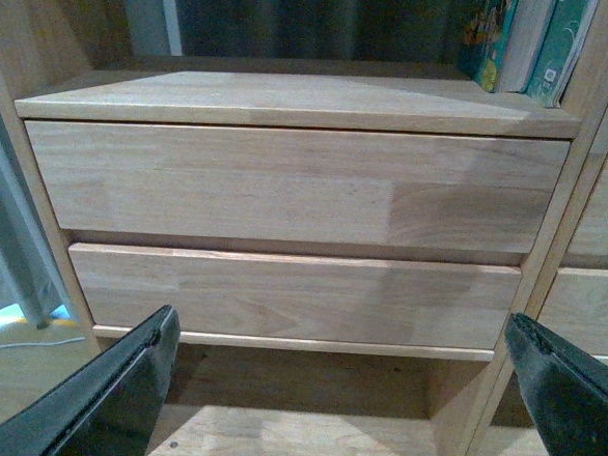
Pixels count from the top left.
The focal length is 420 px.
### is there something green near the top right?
yes, there is

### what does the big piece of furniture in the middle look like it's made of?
it looks like it's made of pale wood.

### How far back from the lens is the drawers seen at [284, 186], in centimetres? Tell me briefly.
44 centimeters, roughly.

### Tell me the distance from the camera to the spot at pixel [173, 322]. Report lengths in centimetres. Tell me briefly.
10 centimeters, roughly.

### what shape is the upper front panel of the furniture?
a long rectangle

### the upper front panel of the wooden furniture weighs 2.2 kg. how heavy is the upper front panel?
2.2 kg

